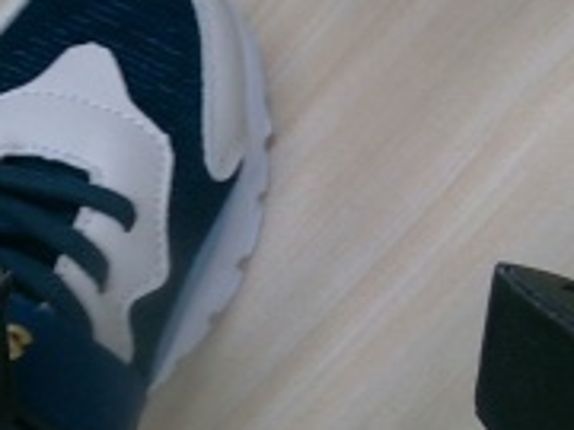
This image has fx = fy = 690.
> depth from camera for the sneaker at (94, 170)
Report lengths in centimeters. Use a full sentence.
The distance between the lens and the sneaker at (94, 170) is 14.5 cm.
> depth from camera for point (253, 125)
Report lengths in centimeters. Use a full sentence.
The distance between the lens and point (253, 125) is 18.6 cm.
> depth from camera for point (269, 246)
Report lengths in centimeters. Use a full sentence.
The distance between the lens and point (269, 246) is 20.3 cm.
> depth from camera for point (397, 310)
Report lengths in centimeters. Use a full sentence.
The distance between the lens and point (397, 310) is 20.3 cm.
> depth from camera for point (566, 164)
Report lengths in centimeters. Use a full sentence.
The distance between the lens and point (566, 164) is 21.2 cm.
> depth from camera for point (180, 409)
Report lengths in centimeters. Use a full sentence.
The distance between the lens and point (180, 409) is 19.5 cm.
